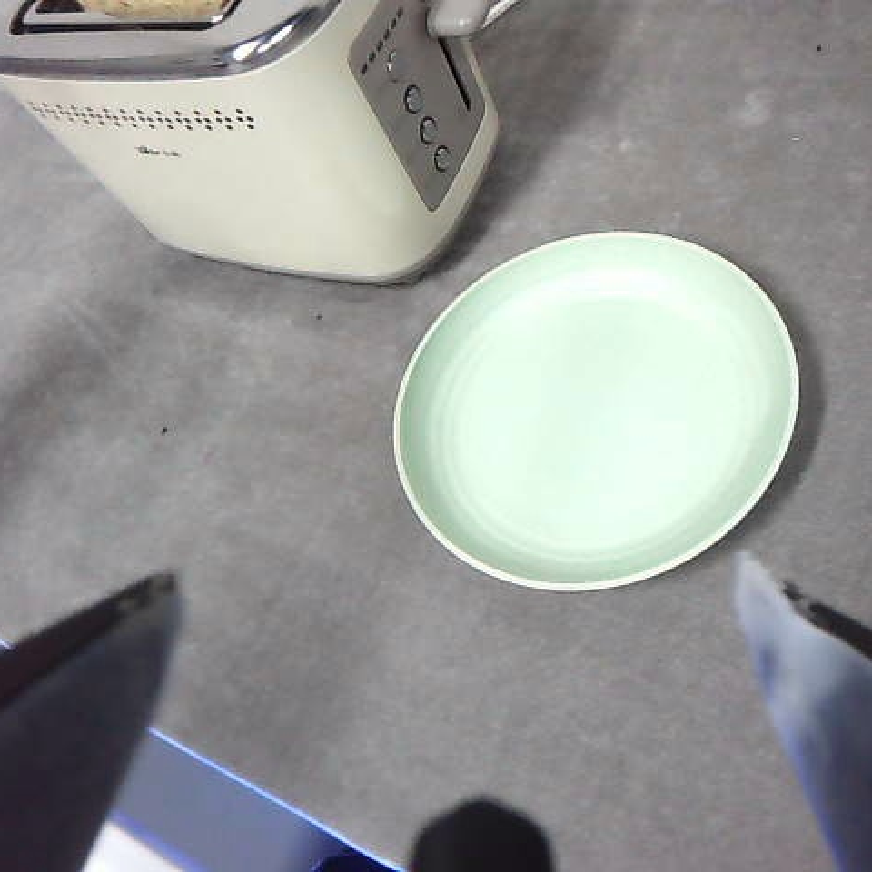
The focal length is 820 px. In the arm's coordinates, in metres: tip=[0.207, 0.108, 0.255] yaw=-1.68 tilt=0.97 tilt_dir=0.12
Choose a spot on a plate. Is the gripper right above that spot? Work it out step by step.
Plate: at (596, 409)
Where the gripper would land: (645, 807)
Offset right in the image ≈ -0.003 m
Offset up in the image ≈ 0.182 m
Image right, in the arm's axes = (cos(yaw), sin(yaw)) = (cos(-1.68), sin(-1.68)) = (-0.109, -0.994)
Image up, in the arm's axes = (-sin(yaw), cos(yaw)) = (0.994, -0.109)
Move = offset right × image right + offset up × image up = -0.003 × (-0.109, -0.994) + 0.182 × (0.994, -0.109) = (0.181, -0.017) m
Target = tip + move = (0.207, 0.108) + (0.181, -0.017) = (0.388, 0.091) m
Length of the move = √(0.181² + (-0.017)²) = 0.182 m
Lined up (within 0.02 m)? 0.182 ≥ 0.02, so no
